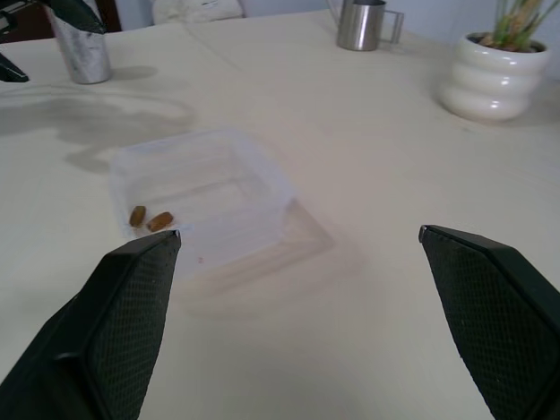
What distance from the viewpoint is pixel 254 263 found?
0.800 feet

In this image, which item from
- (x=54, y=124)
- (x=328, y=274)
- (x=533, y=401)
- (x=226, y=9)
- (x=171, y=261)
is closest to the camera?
(x=533, y=401)

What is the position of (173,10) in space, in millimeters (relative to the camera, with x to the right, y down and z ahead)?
(-327, -613, 1065)

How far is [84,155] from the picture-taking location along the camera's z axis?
1.099 ft

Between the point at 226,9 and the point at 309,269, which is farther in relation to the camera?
the point at 226,9

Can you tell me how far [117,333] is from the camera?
0.063 metres

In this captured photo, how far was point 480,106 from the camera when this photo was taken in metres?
0.413

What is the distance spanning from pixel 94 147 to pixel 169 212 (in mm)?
147

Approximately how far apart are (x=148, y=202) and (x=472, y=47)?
0.387 m

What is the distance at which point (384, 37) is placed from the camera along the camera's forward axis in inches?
25.40

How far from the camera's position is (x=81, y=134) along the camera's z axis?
1.191 ft

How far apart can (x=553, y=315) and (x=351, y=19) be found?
61.3 cm

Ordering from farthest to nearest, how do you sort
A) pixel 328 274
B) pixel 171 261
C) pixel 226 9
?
pixel 226 9 > pixel 328 274 > pixel 171 261

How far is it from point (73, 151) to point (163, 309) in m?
0.315

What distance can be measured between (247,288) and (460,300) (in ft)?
0.528

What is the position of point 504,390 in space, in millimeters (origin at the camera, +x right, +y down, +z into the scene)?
(43, 35, 68)

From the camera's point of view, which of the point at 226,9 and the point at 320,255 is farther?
the point at 226,9

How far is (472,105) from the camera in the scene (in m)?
0.416

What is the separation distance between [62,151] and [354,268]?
297 mm

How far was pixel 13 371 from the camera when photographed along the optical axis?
2.19 inches

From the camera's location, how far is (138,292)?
2.84 inches

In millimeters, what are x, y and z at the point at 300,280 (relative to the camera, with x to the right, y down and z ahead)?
(14, 47, 234)

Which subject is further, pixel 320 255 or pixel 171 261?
pixel 320 255
